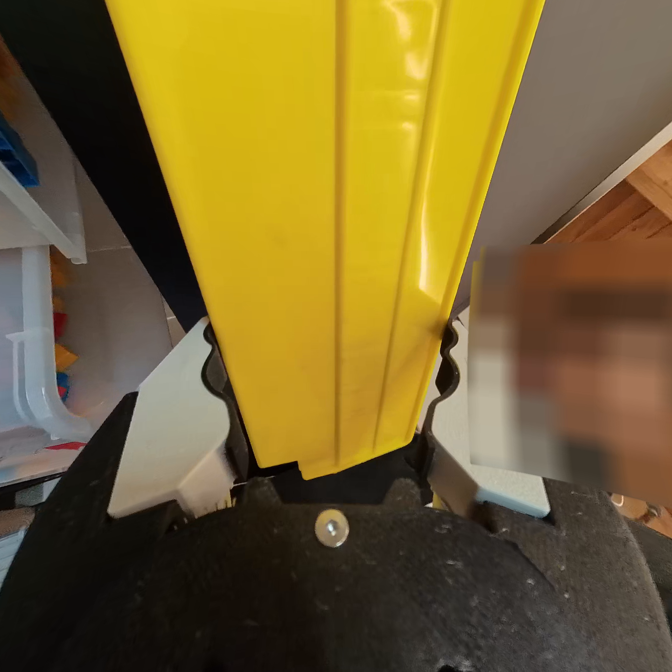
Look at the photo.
Using depth, how far is the spot at [602, 89] from the spot at [603, 81]? I need it in centimetres. A rough figure will do.
1
Please tell me whether the spot at [29, 133] or the spot at [63, 66] is farther from the camera.
spot at [29, 133]
Quick check: how far is the spot at [149, 302] from the spot at [29, 133]? I need it in centimetres. A rough figure will do.
36
